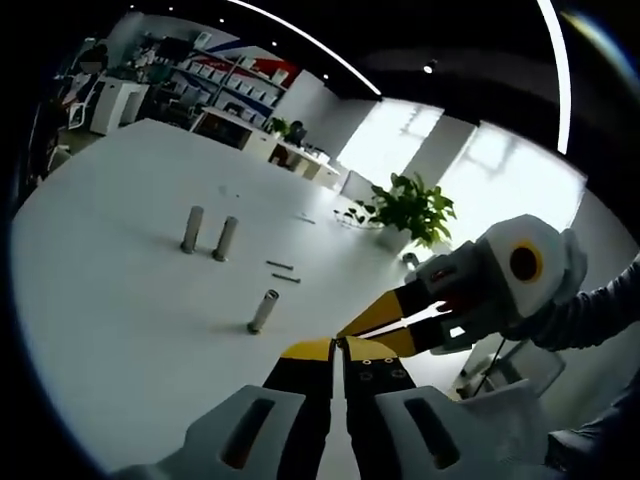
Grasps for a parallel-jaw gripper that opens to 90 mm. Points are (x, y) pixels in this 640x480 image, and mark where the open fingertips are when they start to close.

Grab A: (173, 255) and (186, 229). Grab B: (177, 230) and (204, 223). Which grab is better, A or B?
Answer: B

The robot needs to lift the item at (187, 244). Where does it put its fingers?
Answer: [[179, 224], [205, 232]]

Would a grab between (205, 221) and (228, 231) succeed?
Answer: No

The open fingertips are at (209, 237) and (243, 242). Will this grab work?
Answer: Yes

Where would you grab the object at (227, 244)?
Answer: [[214, 232], [238, 242]]

